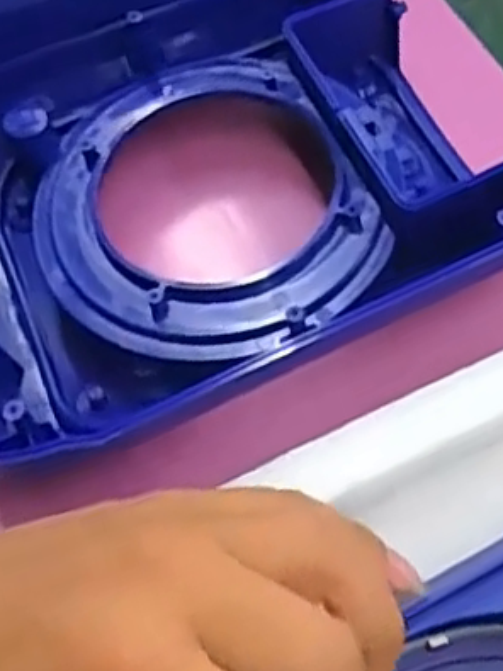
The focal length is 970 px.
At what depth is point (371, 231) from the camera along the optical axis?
37.9cm

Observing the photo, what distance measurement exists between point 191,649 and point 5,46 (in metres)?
0.269

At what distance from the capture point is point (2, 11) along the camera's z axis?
395mm

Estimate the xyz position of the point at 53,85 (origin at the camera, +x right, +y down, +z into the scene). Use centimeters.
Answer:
(-8.5, -10.8, 42.3)

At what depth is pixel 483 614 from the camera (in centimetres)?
28.6

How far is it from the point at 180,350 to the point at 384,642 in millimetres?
135

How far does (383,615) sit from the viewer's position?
268 millimetres

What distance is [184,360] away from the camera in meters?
0.361

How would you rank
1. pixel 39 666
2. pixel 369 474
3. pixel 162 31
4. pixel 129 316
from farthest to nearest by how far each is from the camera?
pixel 162 31 > pixel 129 316 > pixel 369 474 > pixel 39 666

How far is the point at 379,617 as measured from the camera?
267 mm

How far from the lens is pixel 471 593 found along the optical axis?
11.45 inches

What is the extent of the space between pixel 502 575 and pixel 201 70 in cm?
24.6

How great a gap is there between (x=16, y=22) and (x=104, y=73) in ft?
0.146

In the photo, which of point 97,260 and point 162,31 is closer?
point 97,260

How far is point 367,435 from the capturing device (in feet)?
1.084

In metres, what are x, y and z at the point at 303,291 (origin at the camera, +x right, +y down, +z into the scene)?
(0.019, -0.017, 0.365)

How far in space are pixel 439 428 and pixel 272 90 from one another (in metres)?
0.168

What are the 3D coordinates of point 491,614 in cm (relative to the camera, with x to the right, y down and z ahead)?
(6.9, 7.9, 28.4)

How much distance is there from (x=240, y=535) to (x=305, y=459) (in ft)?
0.237

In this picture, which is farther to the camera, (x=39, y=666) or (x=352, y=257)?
(x=352, y=257)

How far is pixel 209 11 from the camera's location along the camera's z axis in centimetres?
42.4

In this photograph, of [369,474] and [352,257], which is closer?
[369,474]

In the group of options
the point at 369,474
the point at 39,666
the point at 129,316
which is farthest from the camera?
the point at 129,316
